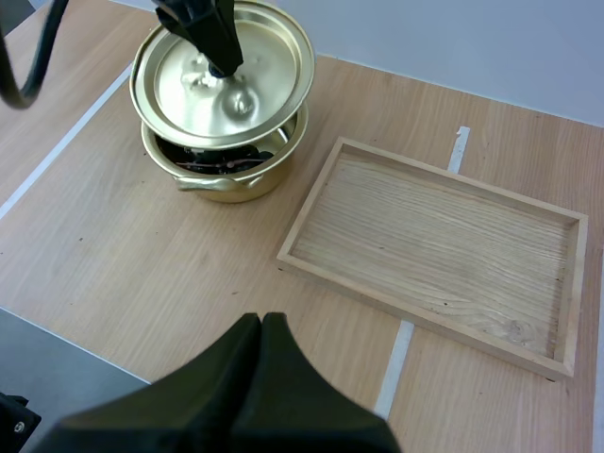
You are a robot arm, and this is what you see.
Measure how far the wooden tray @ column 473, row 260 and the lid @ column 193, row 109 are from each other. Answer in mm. Around 292 mm, point to point.
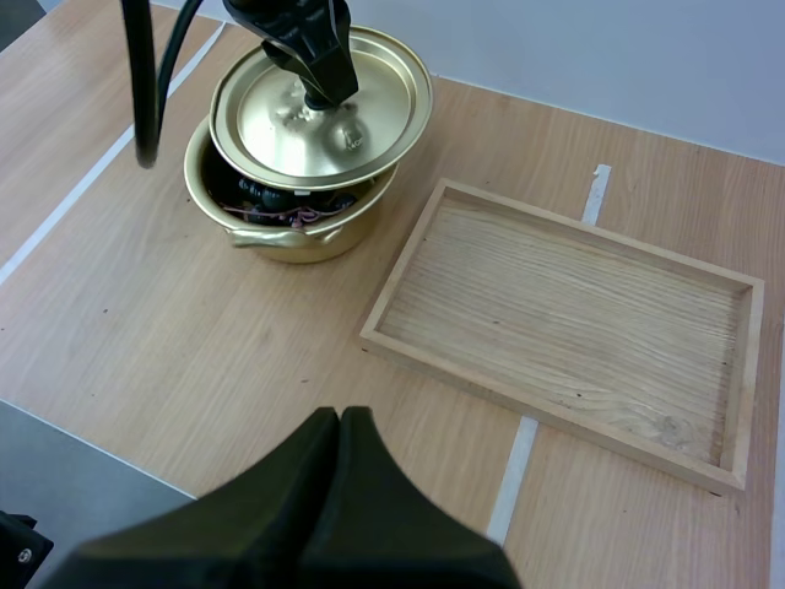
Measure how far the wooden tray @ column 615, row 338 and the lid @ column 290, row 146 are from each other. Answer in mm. Around 272 mm, point to point.
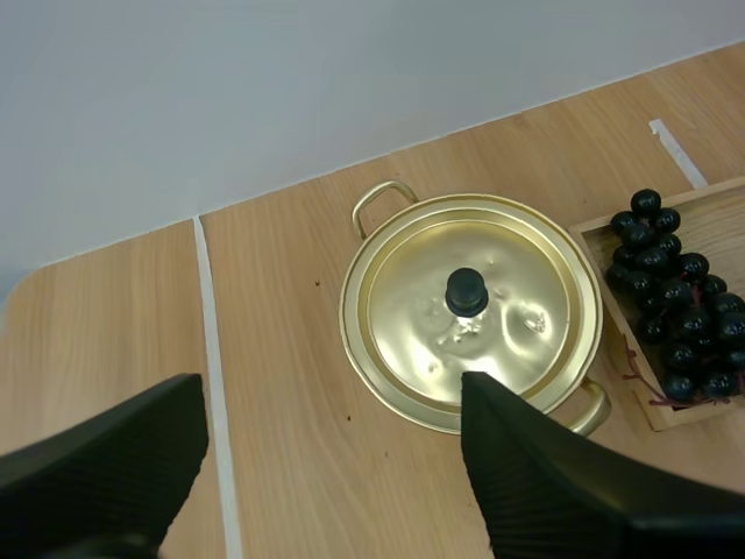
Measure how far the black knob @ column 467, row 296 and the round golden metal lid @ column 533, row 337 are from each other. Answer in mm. Around 52 mm, point to point.
